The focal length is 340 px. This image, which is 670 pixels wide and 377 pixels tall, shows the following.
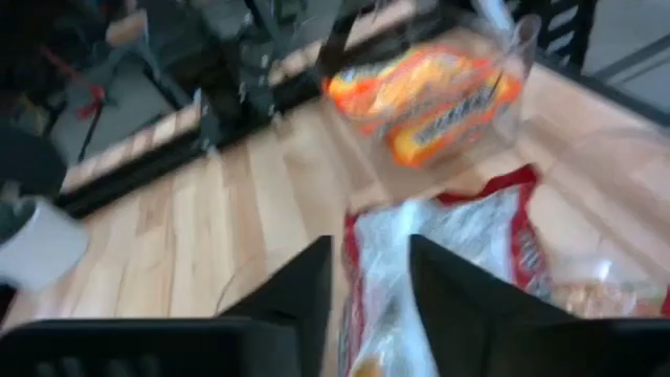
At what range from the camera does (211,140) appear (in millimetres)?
501

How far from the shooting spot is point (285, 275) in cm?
7.6

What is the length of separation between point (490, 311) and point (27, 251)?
0.55 meters

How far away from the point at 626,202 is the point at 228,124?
0.47 m

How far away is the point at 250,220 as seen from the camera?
0.39 m

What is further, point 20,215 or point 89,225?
point 89,225

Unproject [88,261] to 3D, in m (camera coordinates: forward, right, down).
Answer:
(0.450, -0.335, 0.094)

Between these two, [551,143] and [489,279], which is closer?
[489,279]

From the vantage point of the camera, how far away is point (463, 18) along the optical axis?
1.433 feet

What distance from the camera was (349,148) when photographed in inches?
16.16

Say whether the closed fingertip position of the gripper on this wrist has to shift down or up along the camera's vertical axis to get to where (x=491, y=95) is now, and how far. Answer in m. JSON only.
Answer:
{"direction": "up", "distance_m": 0.106}

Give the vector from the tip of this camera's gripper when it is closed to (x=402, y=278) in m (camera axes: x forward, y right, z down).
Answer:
(0.042, 0.019, 0.020)

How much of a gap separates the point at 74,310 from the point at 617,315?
0.53 meters

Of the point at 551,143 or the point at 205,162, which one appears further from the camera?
the point at 205,162

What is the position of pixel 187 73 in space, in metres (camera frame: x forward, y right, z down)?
(0.420, -0.188, -0.147)

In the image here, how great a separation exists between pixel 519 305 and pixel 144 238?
47.5 centimetres

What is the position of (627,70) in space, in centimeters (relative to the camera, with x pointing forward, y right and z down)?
(126.2, 108.9, -45.4)

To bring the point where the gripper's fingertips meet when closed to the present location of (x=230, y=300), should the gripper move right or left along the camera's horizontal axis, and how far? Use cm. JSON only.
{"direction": "left", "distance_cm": 11.4}

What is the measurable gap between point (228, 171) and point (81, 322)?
0.45 m

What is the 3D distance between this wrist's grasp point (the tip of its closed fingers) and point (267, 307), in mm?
53

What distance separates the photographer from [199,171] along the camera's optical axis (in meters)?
0.49

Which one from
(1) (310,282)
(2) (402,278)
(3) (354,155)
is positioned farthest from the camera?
(3) (354,155)

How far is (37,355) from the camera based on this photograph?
36 millimetres

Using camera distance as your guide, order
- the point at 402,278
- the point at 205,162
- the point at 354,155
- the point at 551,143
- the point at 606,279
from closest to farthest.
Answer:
the point at 402,278 < the point at 606,279 < the point at 551,143 < the point at 354,155 < the point at 205,162

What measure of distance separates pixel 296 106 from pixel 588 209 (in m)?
0.39

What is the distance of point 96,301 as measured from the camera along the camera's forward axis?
0.39 metres

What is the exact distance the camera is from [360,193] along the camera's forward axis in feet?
1.17
